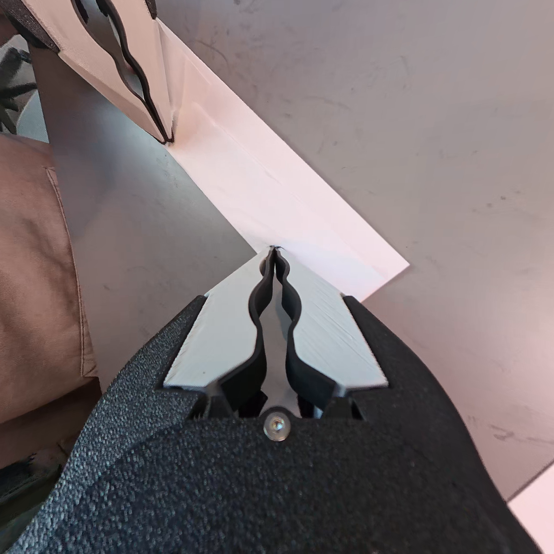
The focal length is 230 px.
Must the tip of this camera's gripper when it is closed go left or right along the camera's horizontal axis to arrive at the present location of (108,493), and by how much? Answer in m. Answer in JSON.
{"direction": "left", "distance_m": 0.031}

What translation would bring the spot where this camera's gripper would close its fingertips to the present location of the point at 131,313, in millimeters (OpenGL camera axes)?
(-144, -50, -77)

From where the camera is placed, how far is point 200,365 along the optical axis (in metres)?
0.07

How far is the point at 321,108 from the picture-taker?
0.435ft

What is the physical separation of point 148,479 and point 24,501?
6.300ft

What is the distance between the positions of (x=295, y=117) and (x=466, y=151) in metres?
0.09

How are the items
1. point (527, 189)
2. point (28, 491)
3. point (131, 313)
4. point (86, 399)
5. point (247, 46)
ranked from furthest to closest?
point (28, 491) > point (86, 399) > point (131, 313) > point (247, 46) > point (527, 189)

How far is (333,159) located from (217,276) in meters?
0.11

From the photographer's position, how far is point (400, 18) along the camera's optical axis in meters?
0.11

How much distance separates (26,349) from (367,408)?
1.123ft

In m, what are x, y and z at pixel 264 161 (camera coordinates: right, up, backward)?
(-0.008, 0.075, -0.151)

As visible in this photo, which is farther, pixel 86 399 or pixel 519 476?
pixel 86 399

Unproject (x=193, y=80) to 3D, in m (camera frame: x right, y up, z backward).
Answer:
(-0.061, 0.143, -0.169)

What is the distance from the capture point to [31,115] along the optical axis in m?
0.40

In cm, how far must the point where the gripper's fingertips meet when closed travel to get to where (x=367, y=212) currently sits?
6.0

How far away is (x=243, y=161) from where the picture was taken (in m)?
0.16

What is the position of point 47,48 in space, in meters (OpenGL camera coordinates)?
(-0.246, 0.245, -0.249)

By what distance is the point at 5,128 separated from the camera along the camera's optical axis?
62.54 inches

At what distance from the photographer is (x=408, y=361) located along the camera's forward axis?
0.232 ft

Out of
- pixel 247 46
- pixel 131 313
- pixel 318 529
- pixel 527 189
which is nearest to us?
pixel 318 529

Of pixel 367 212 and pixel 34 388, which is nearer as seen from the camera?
pixel 367 212

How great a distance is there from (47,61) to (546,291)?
1.511 feet

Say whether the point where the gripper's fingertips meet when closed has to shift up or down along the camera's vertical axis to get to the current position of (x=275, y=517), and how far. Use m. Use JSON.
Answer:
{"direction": "down", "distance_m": 0.056}

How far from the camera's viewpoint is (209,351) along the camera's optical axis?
7.4 cm

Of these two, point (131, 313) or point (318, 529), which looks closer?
point (318, 529)

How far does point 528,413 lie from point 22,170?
472 millimetres

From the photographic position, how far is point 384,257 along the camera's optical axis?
126 millimetres
